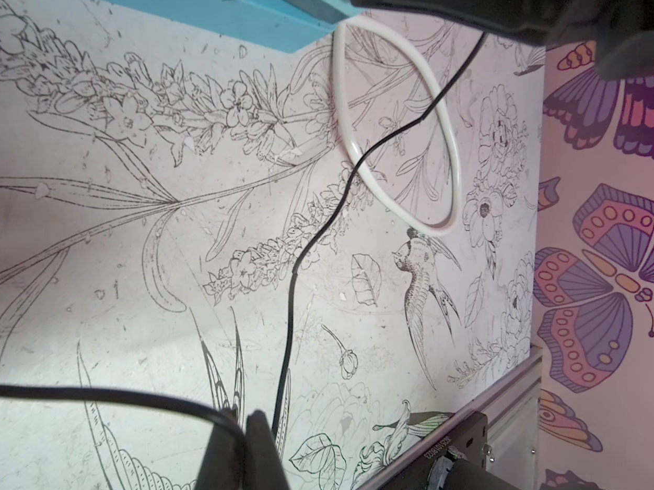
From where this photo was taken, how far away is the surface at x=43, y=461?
125 millimetres
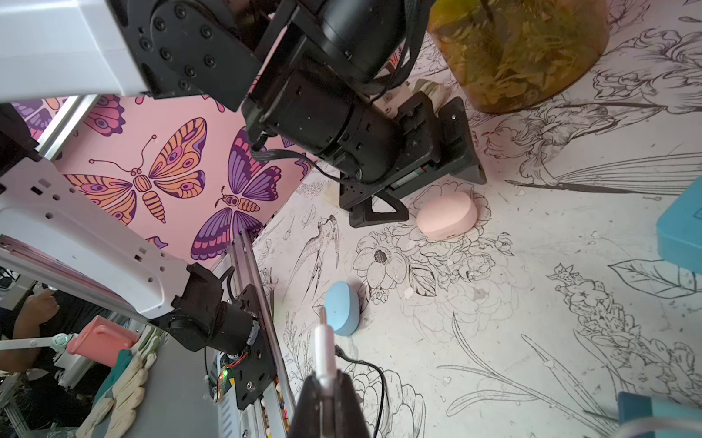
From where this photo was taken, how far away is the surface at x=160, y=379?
580 millimetres
